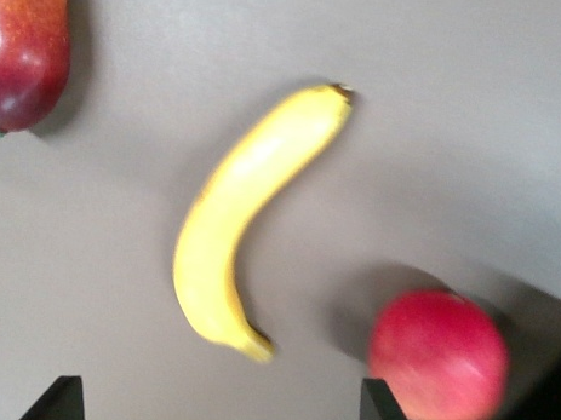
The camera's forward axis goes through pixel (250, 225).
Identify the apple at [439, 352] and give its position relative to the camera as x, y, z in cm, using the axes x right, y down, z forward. (9.9, 6.7, 24.7)
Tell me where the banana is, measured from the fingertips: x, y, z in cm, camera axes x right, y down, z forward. (3.8, -11.6, 9.8)
